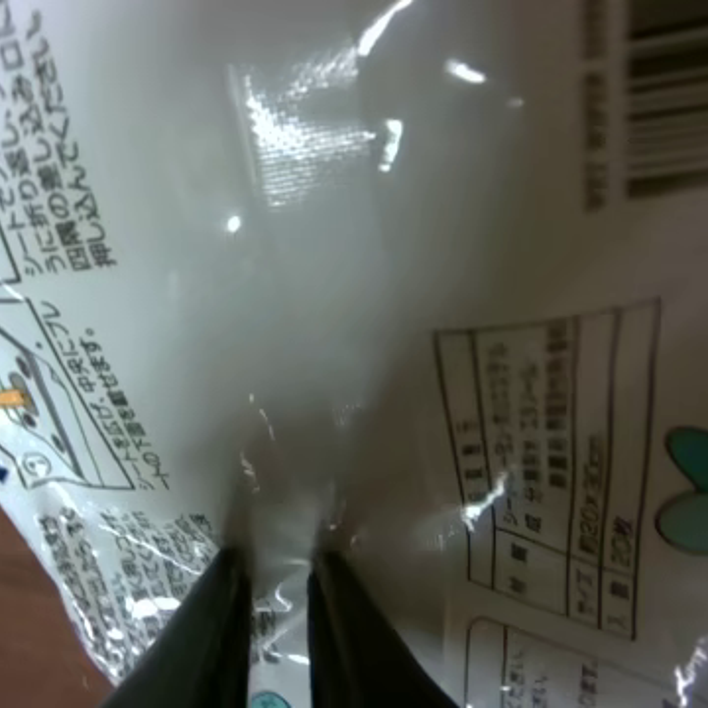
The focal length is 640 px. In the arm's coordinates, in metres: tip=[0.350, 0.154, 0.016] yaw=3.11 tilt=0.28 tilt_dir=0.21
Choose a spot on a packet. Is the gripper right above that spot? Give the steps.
Packet: at (408, 282)
Going straight down, the gripper lands at: (292, 540)
Error right in the picture ≈ 0.014 m
Error up in the picture ≈ 0.042 m
Picture right, in the arm's axes = (cos(yaw), sin(yaw)) = (cos(3.11), sin(3.11)) = (-1.000, 0.032)
Picture up, in the arm's axes = (-sin(yaw), cos(yaw)) = (-0.032, -1.000)
Move = error right · picture right + error up · picture up = 0.014 · (-1.000, 0.032) + 0.042 · (-0.032, -1.000) = (-0.015, -0.042) m
Target = tip + move = (0.350, 0.154) + (-0.015, -0.042) = (0.335, 0.112) m
Length of the move = √((-0.015)² + (-0.042)²) = 0.045 m
Lined up (within 0.02 m)? 0.045 ≥ 0.02, so no
